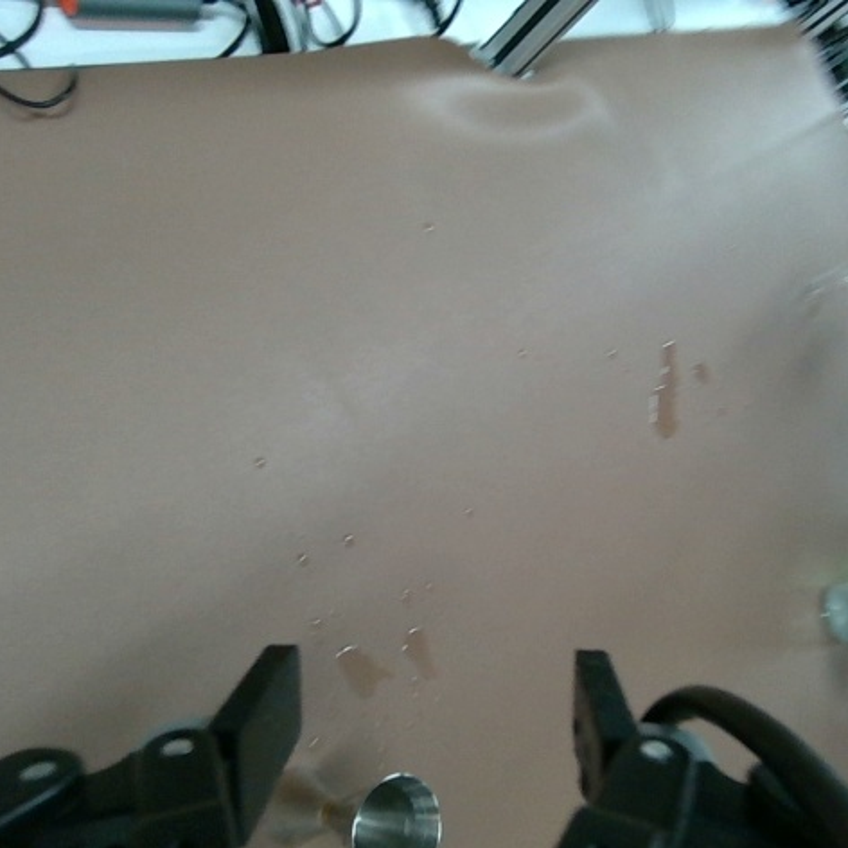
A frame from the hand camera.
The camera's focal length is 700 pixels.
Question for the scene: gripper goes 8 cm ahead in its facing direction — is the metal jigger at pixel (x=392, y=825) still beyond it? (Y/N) Y
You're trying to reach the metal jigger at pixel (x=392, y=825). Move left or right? Left
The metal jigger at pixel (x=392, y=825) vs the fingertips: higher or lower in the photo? Lower
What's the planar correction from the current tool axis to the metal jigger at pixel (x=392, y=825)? 3.2 cm to the left, then 13.8 cm down
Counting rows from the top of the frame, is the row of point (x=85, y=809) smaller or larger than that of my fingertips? Larger
